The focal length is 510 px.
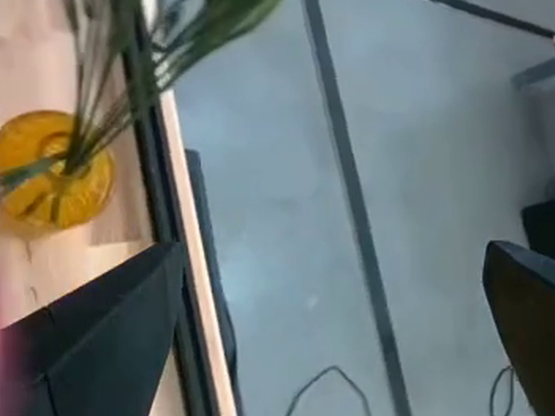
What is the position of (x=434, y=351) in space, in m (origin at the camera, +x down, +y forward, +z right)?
(0.507, 1.823, 0.556)

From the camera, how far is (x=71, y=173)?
11.56 inches

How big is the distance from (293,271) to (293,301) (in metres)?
0.088

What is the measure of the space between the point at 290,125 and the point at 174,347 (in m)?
1.324

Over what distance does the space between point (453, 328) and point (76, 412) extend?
6.580 ft

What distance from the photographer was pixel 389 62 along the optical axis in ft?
6.693

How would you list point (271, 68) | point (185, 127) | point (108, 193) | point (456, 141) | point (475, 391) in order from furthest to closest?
1. point (456, 141)
2. point (475, 391)
3. point (271, 68)
4. point (185, 127)
5. point (108, 193)

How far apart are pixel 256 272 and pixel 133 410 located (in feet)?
4.597

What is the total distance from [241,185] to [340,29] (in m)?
0.817

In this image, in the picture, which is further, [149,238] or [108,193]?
[149,238]

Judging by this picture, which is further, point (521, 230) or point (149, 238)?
point (521, 230)

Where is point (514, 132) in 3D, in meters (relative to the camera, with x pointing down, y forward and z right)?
(-0.377, 2.482, 1.178)

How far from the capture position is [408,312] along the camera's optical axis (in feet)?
5.888

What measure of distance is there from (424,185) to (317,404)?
36.88 inches

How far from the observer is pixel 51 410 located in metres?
0.060

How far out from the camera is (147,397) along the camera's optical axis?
0.297 feet

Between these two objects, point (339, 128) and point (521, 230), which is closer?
point (339, 128)

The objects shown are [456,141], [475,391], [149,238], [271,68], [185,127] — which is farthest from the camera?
[456,141]

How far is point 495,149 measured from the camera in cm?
234.5

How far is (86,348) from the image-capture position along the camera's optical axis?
0.068 meters

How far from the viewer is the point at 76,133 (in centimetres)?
27.5

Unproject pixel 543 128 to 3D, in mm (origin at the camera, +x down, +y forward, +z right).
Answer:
(-422, 2658, 1419)

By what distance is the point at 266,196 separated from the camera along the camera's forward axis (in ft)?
5.094
